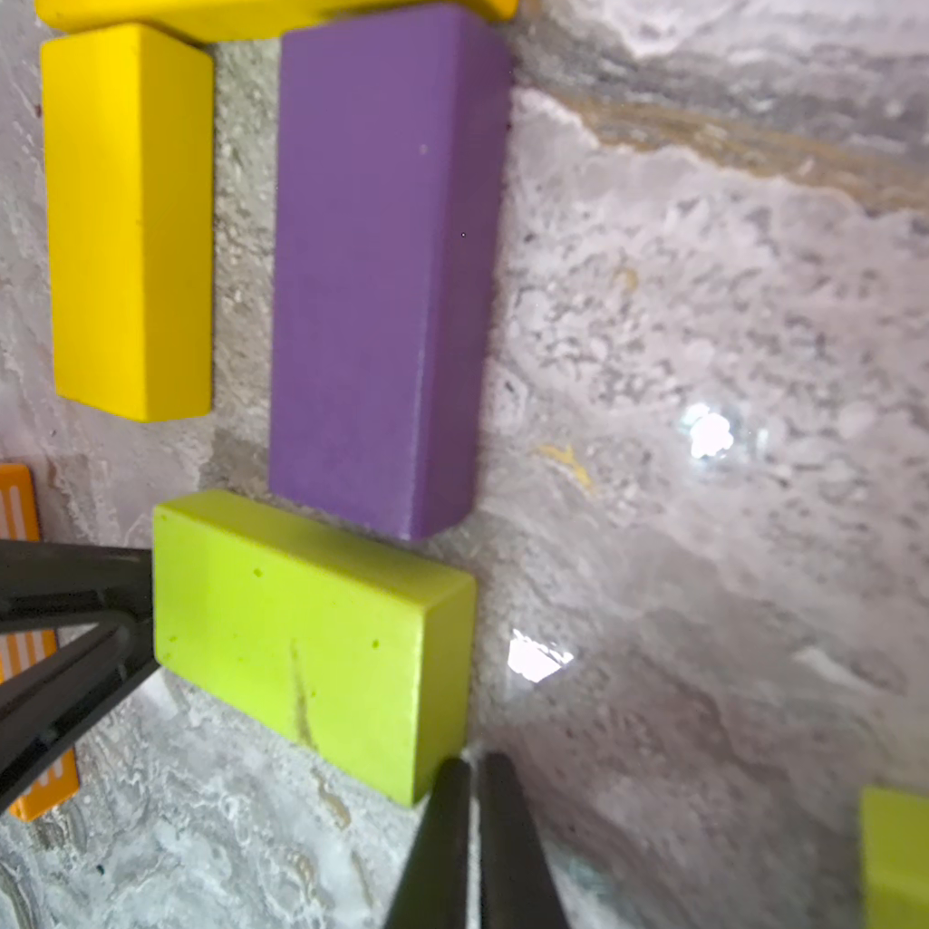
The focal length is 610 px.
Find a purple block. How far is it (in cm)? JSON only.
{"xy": [398, 80], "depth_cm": 7.3}
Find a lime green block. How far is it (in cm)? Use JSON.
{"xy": [314, 624], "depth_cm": 9.3}
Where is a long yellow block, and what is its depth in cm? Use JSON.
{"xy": [126, 80], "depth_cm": 9.8}
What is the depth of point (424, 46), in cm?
7.0
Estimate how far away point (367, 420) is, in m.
0.082
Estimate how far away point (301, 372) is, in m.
0.087
